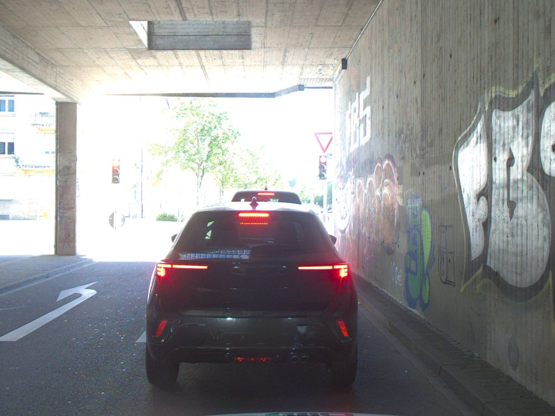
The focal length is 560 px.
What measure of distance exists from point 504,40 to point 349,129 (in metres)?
8.41

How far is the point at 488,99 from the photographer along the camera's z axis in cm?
541

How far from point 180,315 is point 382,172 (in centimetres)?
640

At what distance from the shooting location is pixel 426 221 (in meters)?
7.34

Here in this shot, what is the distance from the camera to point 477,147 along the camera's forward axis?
568 centimetres

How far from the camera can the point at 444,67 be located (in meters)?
6.64

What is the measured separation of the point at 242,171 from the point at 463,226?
202 ft

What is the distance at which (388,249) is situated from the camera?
9476 millimetres

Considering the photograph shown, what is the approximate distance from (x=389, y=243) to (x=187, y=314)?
18.5 ft

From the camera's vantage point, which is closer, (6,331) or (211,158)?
(6,331)

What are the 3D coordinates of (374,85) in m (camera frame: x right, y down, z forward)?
(1.82, -2.20, 10.55)

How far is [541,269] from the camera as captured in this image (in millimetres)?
4391

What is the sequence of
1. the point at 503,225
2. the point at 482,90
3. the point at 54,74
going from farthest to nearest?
the point at 54,74 > the point at 482,90 > the point at 503,225

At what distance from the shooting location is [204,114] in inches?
2119

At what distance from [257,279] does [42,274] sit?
847cm

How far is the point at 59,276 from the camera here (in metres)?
11.7

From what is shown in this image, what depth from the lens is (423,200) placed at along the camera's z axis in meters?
7.38

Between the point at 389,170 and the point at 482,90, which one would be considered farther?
the point at 389,170

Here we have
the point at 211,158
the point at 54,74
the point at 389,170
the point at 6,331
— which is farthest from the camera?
the point at 211,158

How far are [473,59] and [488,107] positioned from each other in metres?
0.67

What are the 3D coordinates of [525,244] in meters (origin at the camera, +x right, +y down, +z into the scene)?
(2.07, 0.29, 4.67)

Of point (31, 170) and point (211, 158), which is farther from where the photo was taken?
point (211, 158)

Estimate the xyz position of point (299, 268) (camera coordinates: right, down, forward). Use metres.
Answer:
(0.17, 0.44, 4.30)
